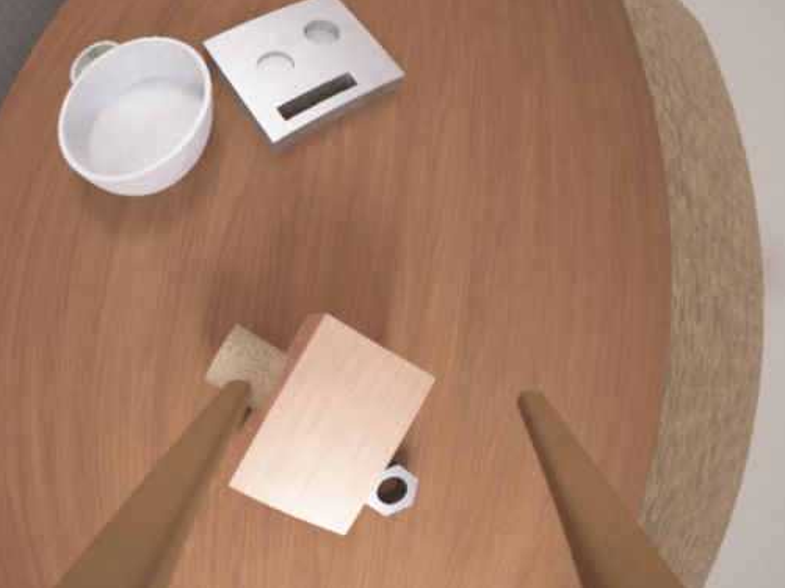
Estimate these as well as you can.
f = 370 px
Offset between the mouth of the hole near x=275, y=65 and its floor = 0.7 centimeters
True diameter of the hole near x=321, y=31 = 3.1 centimeters
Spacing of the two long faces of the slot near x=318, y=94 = 1.5 centimeters
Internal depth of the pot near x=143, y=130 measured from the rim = 4.2 centimeters
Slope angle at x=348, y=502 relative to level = 0°
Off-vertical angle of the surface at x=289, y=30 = 90°
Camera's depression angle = 71°
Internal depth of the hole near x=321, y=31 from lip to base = 1.3 centimeters
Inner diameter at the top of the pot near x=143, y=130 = 10.8 centimeters
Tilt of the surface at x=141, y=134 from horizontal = 0°
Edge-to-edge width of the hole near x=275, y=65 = 3.0 centimeters
